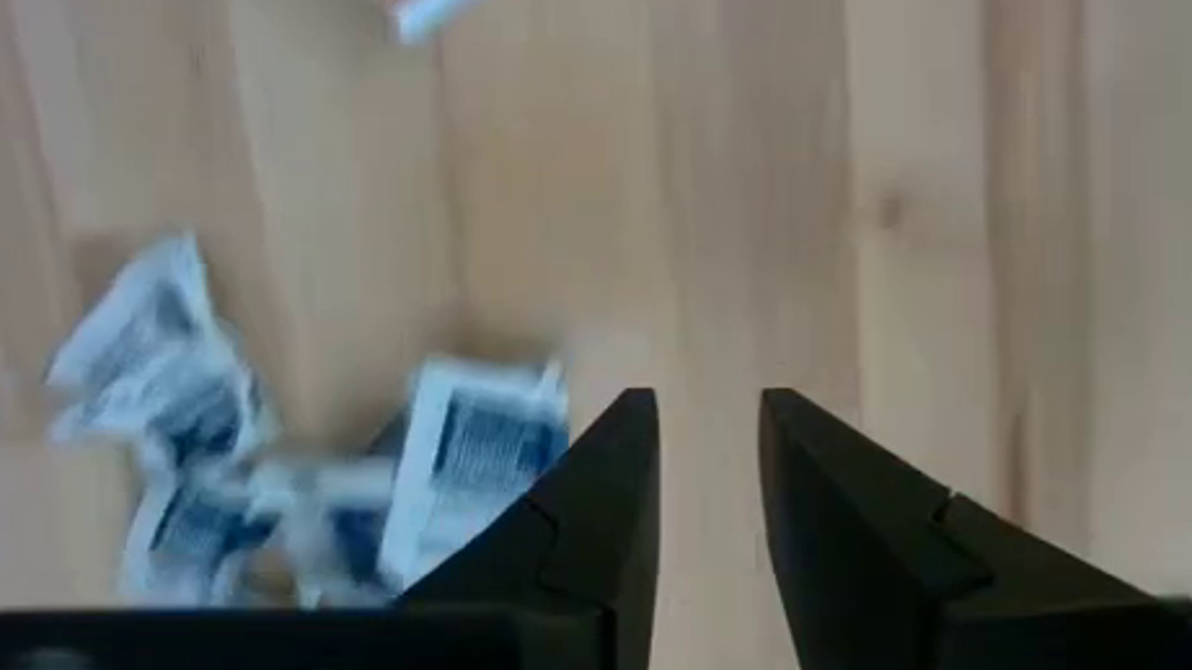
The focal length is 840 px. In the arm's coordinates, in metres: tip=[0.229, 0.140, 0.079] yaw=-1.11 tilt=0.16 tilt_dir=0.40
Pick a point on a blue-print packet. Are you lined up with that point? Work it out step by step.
Blue-print packet: at (474, 451)
Spot straight below the gripper: (691, 289)
Gap right in the picture ~ -0.048 m
Gap up in the picture ~ -0.031 m
Picture right, in the arm's axes = (cos(yaw), sin(yaw)) = (cos(-1.11), sin(-1.11)) = (0.445, -0.896)
Picture up, in the arm's axes = (-sin(yaw), cos(yaw)) = (0.896, 0.445)
Move = gap right * picture right + gap up * picture up = -0.048 * (0.445, -0.896) + (-0.031) * (0.896, 0.445) = (-0.049, 0.029) m
Target = tip + move = (0.229, 0.140) + (-0.049, 0.029) = (0.180, 0.169) m
Length of the move = sqrt((-0.049)**2 + 0.029**2) = 0.057 m
Lined up (within 0.02 m)? 0.057 >= 0.02, so no
